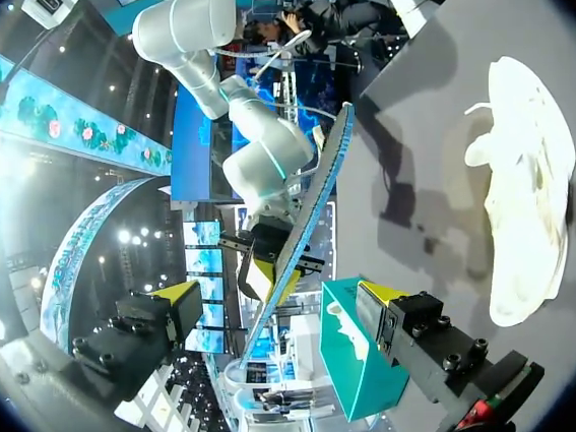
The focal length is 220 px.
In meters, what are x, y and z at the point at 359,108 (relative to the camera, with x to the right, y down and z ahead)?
(0.239, -0.360, 0.630)

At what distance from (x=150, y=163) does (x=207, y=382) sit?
6488 mm

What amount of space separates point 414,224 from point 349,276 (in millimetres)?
452

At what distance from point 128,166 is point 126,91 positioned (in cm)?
173.9

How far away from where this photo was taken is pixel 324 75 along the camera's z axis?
221.4cm

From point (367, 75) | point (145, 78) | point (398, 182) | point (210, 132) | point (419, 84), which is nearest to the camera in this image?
point (419, 84)

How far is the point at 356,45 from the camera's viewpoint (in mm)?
1310

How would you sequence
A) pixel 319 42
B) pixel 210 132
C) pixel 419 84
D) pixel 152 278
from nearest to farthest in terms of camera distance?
1. pixel 419 84
2. pixel 319 42
3. pixel 210 132
4. pixel 152 278

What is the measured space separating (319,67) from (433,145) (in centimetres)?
253.0

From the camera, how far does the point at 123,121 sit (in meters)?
3.272

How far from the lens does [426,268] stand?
14.25 inches

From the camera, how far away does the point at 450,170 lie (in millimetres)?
287

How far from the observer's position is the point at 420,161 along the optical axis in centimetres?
37.1

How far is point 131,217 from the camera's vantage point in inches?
158.74

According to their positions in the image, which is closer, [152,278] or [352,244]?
[352,244]

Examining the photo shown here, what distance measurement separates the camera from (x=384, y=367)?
12.88 inches

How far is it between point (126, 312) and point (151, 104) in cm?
589.4

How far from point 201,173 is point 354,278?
231.9cm

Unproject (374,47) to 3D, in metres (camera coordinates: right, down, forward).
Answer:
(0.803, -1.555, 1.416)

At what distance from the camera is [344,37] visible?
109.6 centimetres

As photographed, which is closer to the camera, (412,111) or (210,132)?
(412,111)

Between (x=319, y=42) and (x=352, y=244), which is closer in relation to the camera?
(x=352, y=244)

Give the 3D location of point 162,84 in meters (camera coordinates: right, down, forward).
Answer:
(-3.366, -3.438, 4.196)
